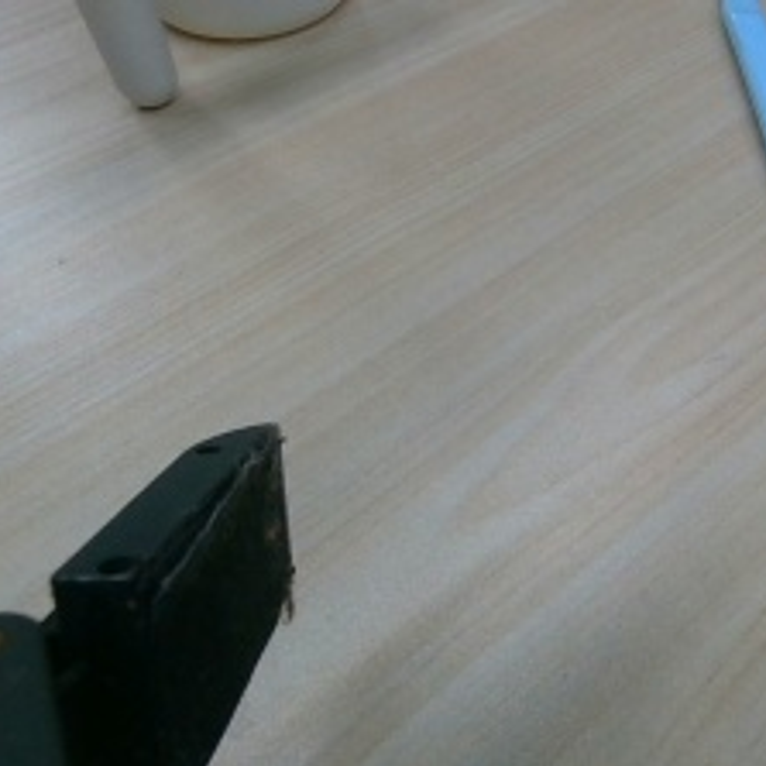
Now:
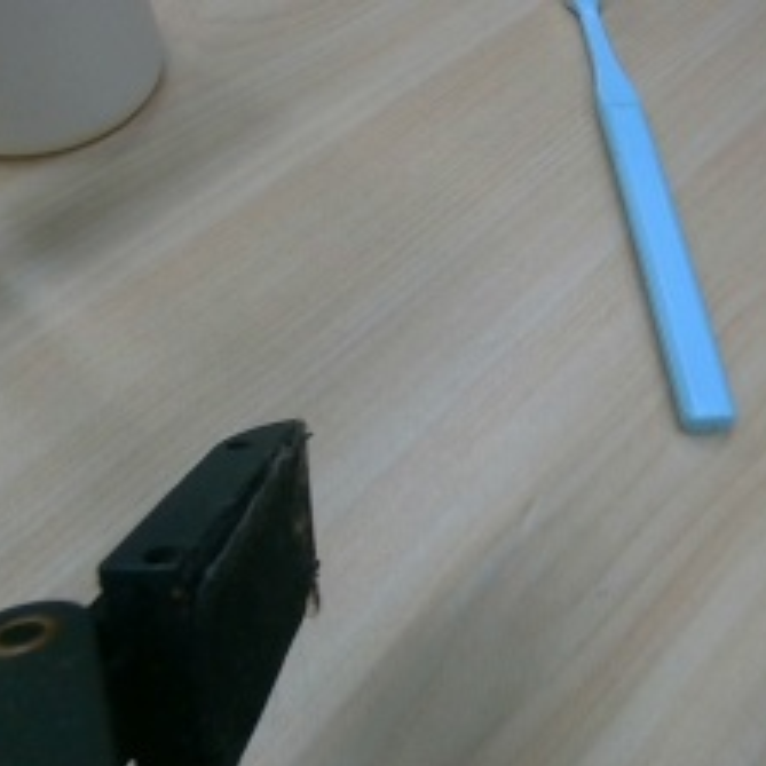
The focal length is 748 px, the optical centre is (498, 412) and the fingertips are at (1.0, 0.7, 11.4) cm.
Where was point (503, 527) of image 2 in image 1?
[627, 304]
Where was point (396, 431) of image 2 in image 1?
[535, 232]
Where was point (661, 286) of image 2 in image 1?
out of view
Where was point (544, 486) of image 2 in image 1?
[667, 278]
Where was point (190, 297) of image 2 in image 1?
[365, 135]
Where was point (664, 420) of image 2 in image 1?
out of view
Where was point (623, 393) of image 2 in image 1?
[742, 218]
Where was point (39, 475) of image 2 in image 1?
[237, 242]
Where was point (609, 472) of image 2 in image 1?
[728, 272]
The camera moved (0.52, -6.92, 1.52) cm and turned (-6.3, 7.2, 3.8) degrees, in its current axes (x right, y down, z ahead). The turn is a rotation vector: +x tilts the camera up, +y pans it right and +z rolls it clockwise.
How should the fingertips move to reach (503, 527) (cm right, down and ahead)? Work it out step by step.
Match in image 1: (627, 304)
Lens distortion: small
Corrected for the turn = (627, 304) rotated by (6.3, -7.2, -3.8) degrees = (523, 215)
Parallax in y = 215 - 527 = -312 px
Pixels from centre = 215 - 412 = -197 px
Depth = (focal length * move down - pixels from centre * move ahead) / parallax = (748 * (-6.92) - (-197) * 1.52) / (-312) = (-5176.16 - (-299.44)) / (-312) = -4876.72 / (-312) = 15.6 cm
Right of the camera = (x - centre x) * depth / focal length = (503 - 498) * 15.6 / 748 = 0.1 cm
Down from the camera = (y - centre y) * depth / focal length = (527 - 412) * 15.6 / 748 = 2.4 cm
From the fingertips = (right, down, depth) - fingertips = (0.1, 2.4, 15.6) - (1.0, 0.7, 11.4) = (-0.9, 1.7, 4.2) cm
Between the fingers? no
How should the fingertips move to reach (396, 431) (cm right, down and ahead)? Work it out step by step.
Match in image 1: (535, 232)
Lens distortion: small
Corrected for the turn = (535, 232) rotated by (6.3, -7.2, -3.8) degrees = (425, 143)
Parallax in y = 143 - 431 = -288 px
Pixels from centre = 143 - 412 = -269 px
Depth = (focal length * move down - pixels from centre * move ahead) / parallax = (748 * (-6.92) - (-269) * 1.52) / (-288) = (-5176.16 - (-408.88)) / (-288) = -4767.28 / (-288) = 16.6 cm
Right of the camera = (x - centre x) * depth / focal length = (396 - 498) * 16.6 / 748 = -2.3 cm
Down from the camera = (y - centre y) * depth / focal length = (431 - 412) * 16.6 / 748 = 0.4 cm
From the fingertips = (right, down, depth) - fingertips = (-2.3, 0.4, 16.6) - (1.0, 0.7, 11.4) = (-3.3, -0.3, 5.2) cm
Between the fingers? no
